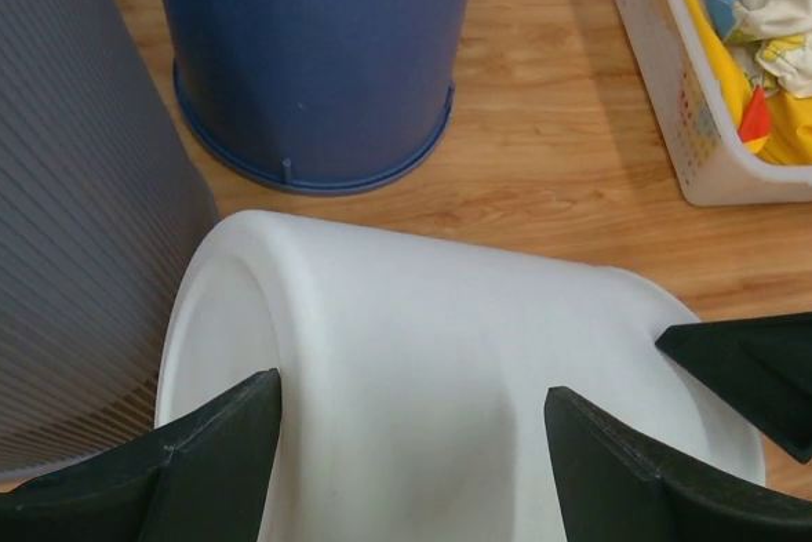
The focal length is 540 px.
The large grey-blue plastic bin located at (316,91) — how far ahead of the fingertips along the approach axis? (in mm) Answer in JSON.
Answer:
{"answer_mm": 260}
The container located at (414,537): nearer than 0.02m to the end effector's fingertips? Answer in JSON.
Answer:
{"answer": false}
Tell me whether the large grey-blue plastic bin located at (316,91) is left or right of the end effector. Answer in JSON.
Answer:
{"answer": "left"}
